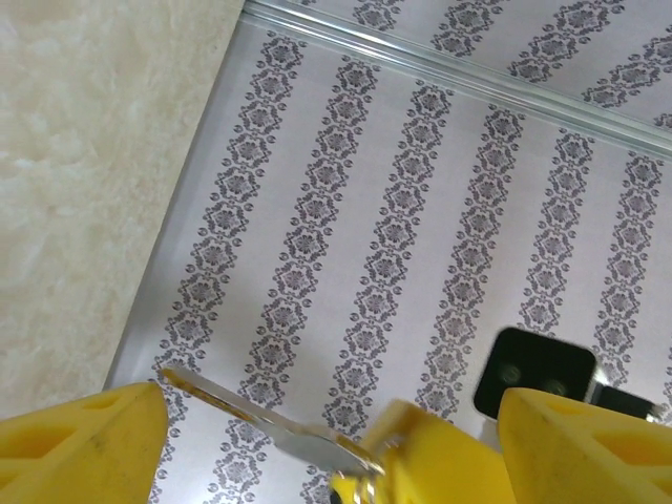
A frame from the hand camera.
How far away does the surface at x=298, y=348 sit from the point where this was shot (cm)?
around 64.1 cm
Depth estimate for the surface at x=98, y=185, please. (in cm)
around 38.5 cm
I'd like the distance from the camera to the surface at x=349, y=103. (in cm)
around 69.9 cm
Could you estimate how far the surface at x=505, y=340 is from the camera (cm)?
around 18.1 cm
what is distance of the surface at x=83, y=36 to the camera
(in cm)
around 30.5 cm
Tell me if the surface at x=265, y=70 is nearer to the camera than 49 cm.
no
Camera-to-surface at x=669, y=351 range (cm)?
around 69.5 cm
